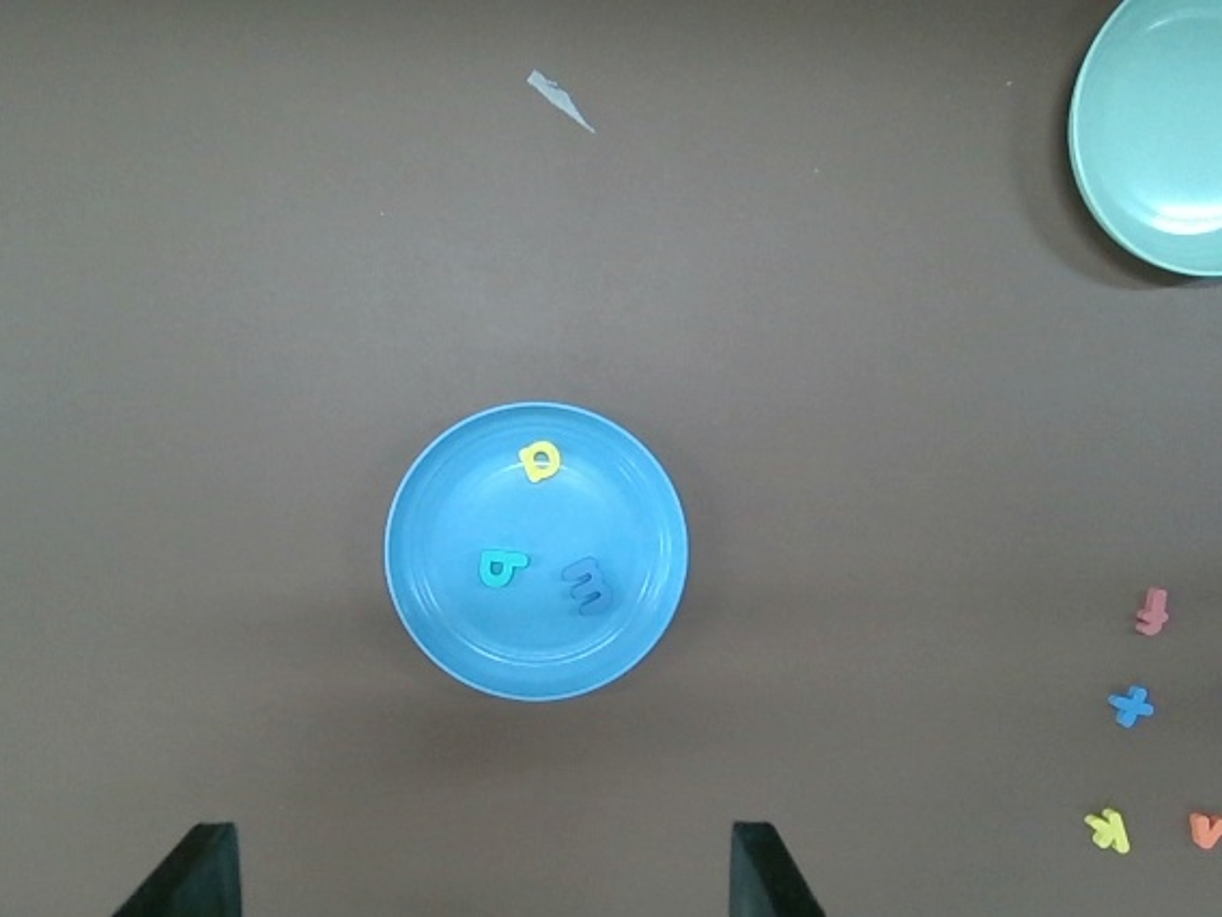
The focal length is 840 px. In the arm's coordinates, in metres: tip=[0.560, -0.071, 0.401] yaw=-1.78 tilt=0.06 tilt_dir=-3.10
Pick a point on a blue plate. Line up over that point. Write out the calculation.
Blue plate: at (536, 532)
Spot straight below the gripper: (516, 532)
Gap right in the image: about 0.014 m
Gap up in the image: about -0.001 m
Image right, in the arm's axes = (cos(yaw), sin(yaw)) = (cos(-1.78), sin(-1.78)) = (-0.208, -0.978)
Image up, in the arm's axes = (-sin(yaw), cos(yaw)) = (0.978, -0.208)
Move = gap right * image right + gap up * image up = 0.014 * (-0.208, -0.978) + (-0.001) * (0.978, -0.208) = (-0.004, -0.013) m
Target = tip + move = (0.560, -0.071) + (-0.004, -0.013) = (0.556, -0.084) m
Distance to move = sqrt((-0.004)^2 + (-0.013)^2) = 0.014 m
Lined up before the move (within 0.02 m)? 0.014 < 0.02, so yes
